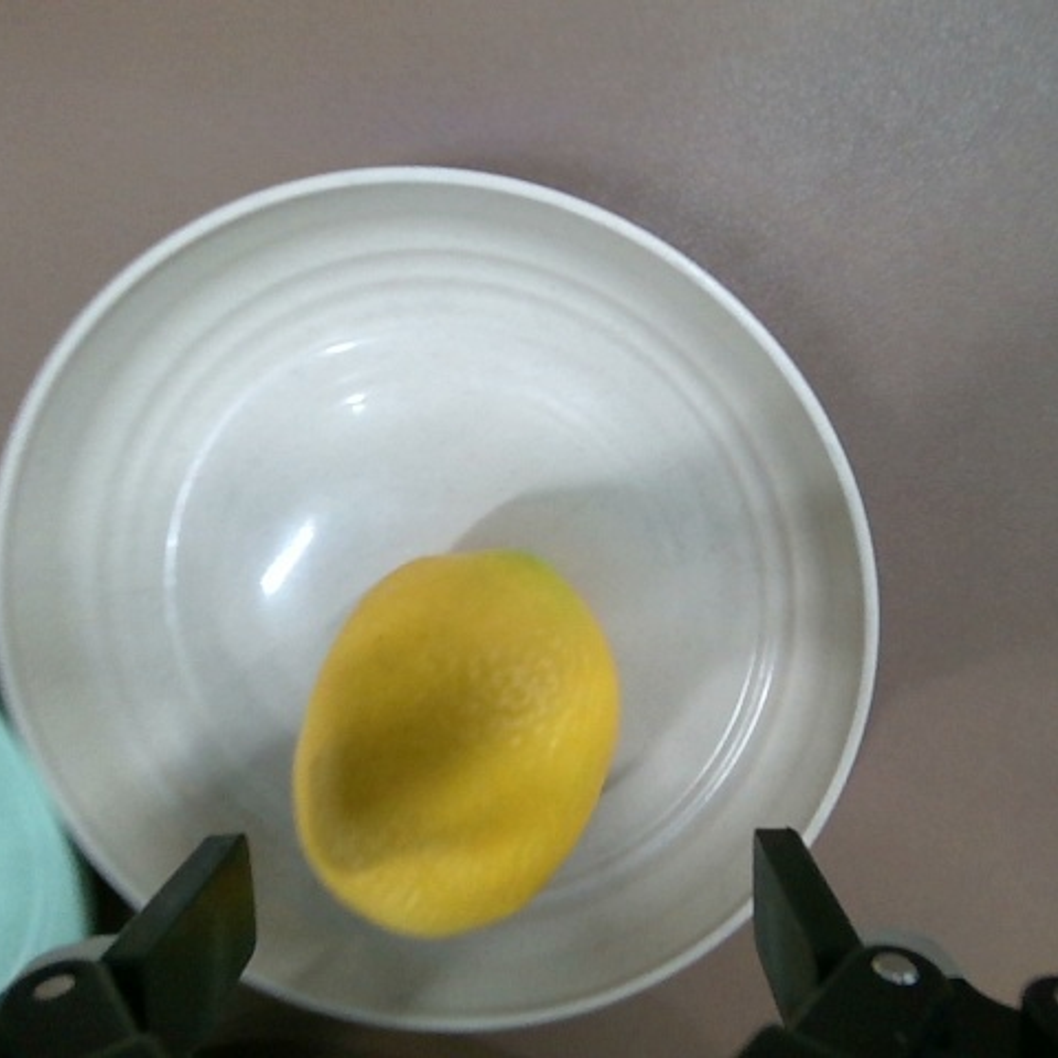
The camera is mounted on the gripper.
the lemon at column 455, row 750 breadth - 5.8 cm
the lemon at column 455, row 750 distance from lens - 14.9 cm
